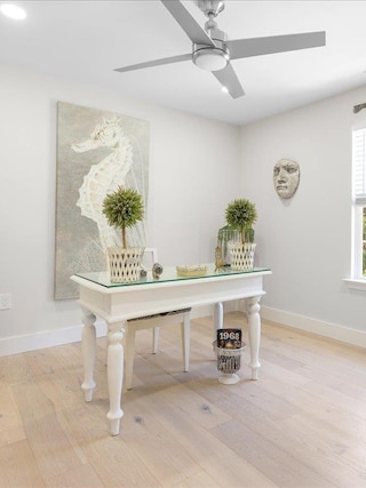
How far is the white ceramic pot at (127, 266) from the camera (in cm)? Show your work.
Edges: (106, 264), (142, 264)
Physical size ≈ 19.5 cm
Size in the image = 142 - 106 = 36 px
Focal length ≈ 330 px
Distance = focal length × physical size / size in the image = 330 × 19.5 / 36 = 178.8 cm
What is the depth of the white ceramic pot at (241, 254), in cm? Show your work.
Edges: (227, 254), (254, 254)
Physical size ≈ 19.5 cm
Size in the image = 254 - 227 = 27 px
Distance = focal length × physical size / size in the image = 330 × 19.5 / 27 = 238.3 cm
